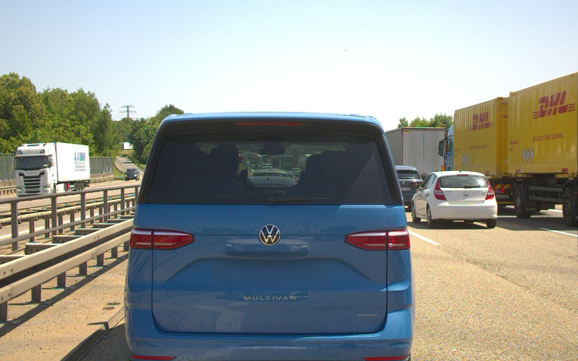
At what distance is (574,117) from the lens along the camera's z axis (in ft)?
89.6

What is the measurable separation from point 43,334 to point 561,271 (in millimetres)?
9051

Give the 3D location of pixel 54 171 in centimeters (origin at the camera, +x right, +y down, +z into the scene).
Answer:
(-1667, -37, 7406)

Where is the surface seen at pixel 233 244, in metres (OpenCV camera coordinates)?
(-0.32, 0.41, 6.20)

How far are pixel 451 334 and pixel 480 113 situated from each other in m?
30.4

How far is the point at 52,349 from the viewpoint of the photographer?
26.7 ft

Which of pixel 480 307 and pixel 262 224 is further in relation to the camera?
pixel 480 307

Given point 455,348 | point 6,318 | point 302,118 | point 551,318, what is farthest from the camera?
point 551,318

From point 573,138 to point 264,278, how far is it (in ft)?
74.3

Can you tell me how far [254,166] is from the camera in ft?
20.9

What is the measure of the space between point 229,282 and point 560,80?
24.1 meters

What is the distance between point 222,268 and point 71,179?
2831 inches

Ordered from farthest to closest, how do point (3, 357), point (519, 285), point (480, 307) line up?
point (519, 285), point (480, 307), point (3, 357)

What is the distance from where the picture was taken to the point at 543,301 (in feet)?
38.7

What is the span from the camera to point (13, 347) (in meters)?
8.17

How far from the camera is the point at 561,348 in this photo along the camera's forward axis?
8.75 m

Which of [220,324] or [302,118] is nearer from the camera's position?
[220,324]

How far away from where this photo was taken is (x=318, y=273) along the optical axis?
6154mm

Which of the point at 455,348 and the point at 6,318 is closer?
the point at 455,348

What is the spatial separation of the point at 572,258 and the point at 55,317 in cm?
1060

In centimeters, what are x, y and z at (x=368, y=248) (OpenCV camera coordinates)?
(49, 43, 627)

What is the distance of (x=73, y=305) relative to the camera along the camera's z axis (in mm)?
10685

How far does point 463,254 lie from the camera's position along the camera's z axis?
1859 centimetres
